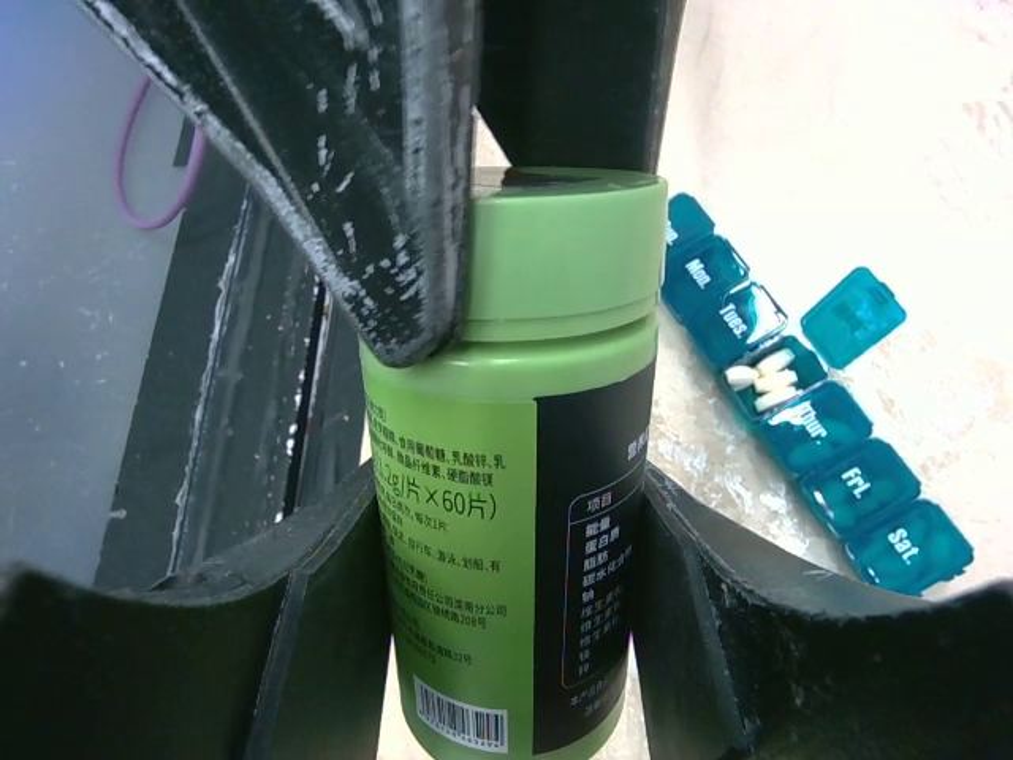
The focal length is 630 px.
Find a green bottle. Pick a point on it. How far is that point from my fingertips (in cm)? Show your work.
Where the fingertips would meet: pixel (513, 464), depth ~ 14.9 cm
Green bottle: pixel (475, 554), depth ~ 9.4 cm
Forward = object depth - fingertip depth = 9.4 - 14.9 = -5.5 cm
Right of the fingertips ~ -0.5 cm
Down from the fingertips ~ 0.7 cm
Distance = sqrt(forward**2 + right**2 + down**2) = sqrt((-5.5)**2 + (-0.5)**2 + 0.7**2) = 5.6 cm
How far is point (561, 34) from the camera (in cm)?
10.3
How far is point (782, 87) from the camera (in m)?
0.332
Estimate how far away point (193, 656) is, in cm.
5.0
